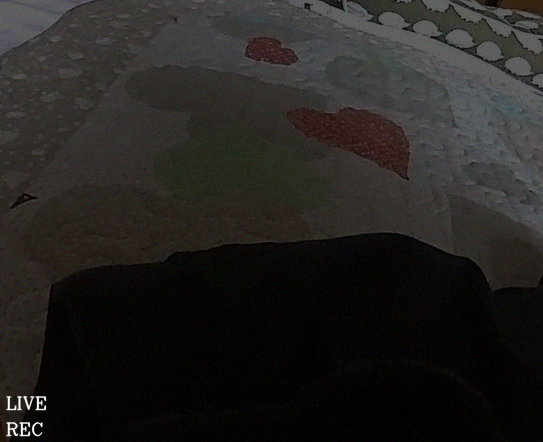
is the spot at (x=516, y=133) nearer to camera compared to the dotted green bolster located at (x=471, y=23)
yes
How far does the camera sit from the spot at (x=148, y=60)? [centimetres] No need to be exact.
39 centimetres
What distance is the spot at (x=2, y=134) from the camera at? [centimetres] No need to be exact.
27 centimetres
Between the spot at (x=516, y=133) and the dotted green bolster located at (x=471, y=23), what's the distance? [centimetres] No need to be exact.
27 centimetres
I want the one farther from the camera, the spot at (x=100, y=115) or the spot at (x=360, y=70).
the spot at (x=360, y=70)
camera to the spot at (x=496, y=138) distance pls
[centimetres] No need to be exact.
46 centimetres
